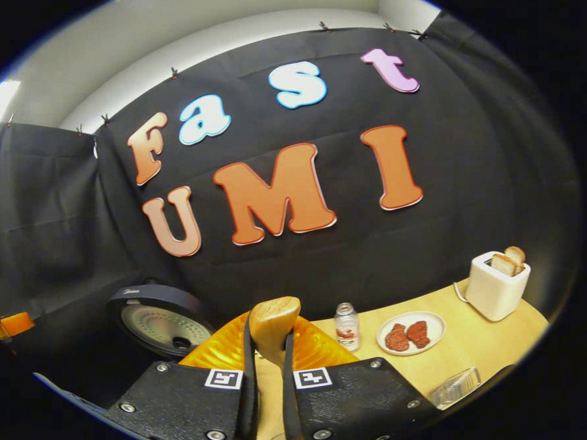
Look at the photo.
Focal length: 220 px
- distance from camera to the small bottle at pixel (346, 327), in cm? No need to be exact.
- Depth: 43 centimeters.
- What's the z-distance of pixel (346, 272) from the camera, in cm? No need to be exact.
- It's roughly 66 centimeters from the lens.
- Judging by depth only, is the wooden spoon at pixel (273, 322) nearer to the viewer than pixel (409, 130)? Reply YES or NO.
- YES
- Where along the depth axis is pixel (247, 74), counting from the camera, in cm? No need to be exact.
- Around 61 centimeters.
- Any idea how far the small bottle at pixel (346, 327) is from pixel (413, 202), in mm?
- That's roughly 453 millimeters.
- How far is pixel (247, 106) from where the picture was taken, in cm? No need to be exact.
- I'd estimate 63 centimeters.
